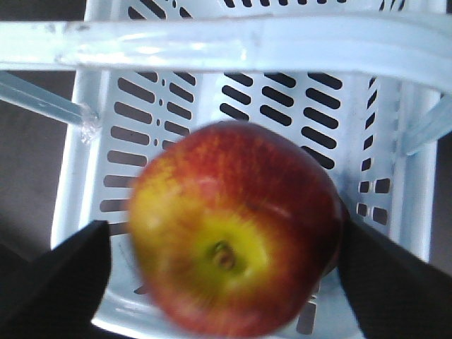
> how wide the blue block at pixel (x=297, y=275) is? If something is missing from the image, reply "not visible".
not visible
> Point to the apple, then give the depth in centimetres. If something is missing from the image, reply "not visible".
(x=236, y=229), 10.9 centimetres
